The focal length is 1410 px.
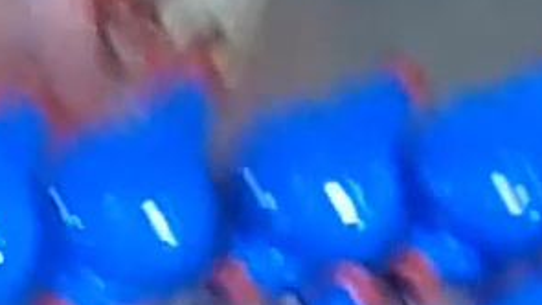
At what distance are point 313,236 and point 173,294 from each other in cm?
7.2

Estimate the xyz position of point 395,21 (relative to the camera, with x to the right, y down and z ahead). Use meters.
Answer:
(0.101, -0.107, 1.172)

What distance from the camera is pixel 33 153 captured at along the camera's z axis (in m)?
0.663

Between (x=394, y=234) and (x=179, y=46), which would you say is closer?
(x=394, y=234)

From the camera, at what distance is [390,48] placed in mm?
1165

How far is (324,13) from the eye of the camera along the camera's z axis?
1169 millimetres

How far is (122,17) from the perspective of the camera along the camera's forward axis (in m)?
1.045

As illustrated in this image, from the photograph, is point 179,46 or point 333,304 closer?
point 333,304

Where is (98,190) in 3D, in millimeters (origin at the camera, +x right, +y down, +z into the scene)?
(-81, 18, 662)

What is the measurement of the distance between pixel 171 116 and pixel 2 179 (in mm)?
88

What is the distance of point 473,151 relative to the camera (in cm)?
70.2

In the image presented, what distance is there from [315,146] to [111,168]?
0.100 metres

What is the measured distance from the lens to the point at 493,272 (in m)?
0.675

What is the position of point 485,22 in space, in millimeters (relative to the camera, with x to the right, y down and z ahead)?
(173, -105, 1167)

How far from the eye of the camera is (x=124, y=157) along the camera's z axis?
670mm

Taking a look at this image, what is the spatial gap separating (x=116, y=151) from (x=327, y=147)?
0.103 m

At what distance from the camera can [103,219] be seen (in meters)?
0.658

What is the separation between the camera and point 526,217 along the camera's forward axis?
2.245 ft

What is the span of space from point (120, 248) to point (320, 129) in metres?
0.117

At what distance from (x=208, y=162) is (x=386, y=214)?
0.291ft
